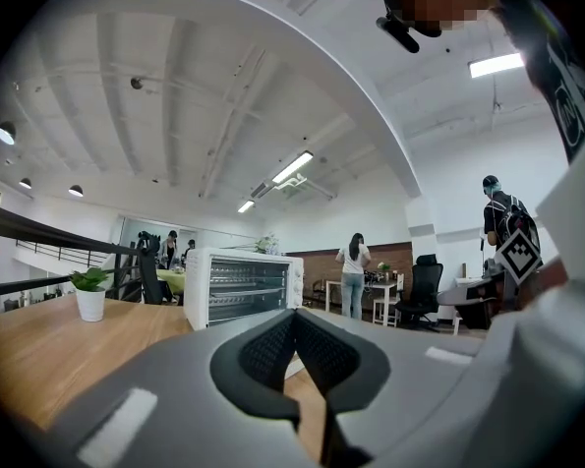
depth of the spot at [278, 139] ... 280.8 centimeters
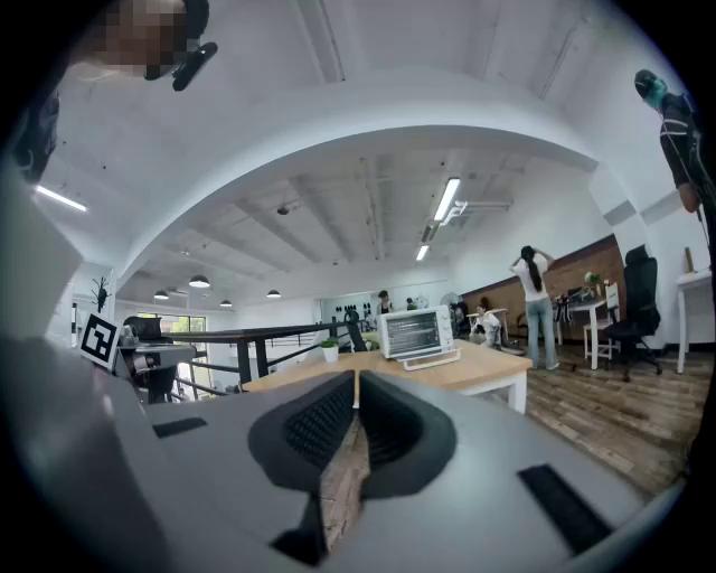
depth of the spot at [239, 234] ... 418.5 centimeters
